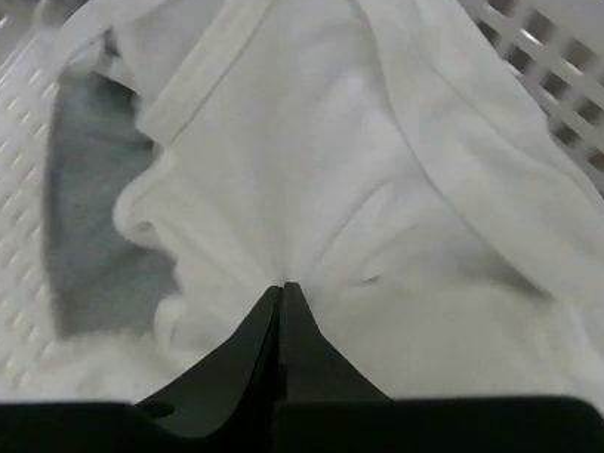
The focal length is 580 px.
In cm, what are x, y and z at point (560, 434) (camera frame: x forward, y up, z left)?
(3.2, -1.2, -1.4)

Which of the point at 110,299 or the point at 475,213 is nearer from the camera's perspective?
the point at 475,213

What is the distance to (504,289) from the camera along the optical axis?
0.545 ft

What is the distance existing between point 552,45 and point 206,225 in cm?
10.4

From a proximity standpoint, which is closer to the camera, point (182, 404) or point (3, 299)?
point (182, 404)

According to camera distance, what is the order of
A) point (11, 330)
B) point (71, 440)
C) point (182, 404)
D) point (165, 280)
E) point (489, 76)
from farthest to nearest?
1. point (11, 330)
2. point (165, 280)
3. point (489, 76)
4. point (182, 404)
5. point (71, 440)

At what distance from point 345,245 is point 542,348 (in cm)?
6.2

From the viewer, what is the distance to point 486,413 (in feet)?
0.108

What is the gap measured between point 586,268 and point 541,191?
2.5cm

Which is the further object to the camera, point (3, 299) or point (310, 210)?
point (3, 299)

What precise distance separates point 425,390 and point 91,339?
0.136 meters

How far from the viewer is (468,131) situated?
0.152 m

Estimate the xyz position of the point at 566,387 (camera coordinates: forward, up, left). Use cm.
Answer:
(16.1, -4.5, -7.4)

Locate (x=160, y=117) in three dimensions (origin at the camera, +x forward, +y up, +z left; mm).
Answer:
(167, 31, 41)

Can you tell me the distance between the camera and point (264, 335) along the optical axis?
10.8cm

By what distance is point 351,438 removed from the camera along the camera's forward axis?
0.032 meters

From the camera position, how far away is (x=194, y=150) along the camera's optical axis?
0.170 metres

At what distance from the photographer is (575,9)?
0.378ft

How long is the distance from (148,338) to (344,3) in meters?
0.142

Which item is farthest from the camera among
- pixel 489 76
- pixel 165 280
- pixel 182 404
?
pixel 165 280

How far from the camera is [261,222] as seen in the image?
0.550 ft

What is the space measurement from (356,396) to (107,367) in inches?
6.88

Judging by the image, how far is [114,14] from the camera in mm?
164
